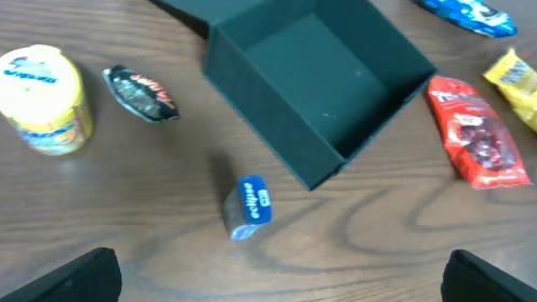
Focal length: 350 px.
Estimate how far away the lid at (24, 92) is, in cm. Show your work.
Real span: about 5.6 cm
Endpoints: (3, 112), (63, 56)
Span in the image = sqrt((63 - 3)^2 + (112 - 56)^2) = 82 px
Distance = focal length * real span / span in the image = 350 * 5.6 / 82 = 23.9 cm
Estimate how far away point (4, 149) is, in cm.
30.2
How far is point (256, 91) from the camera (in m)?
0.345
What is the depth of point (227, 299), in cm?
31.2
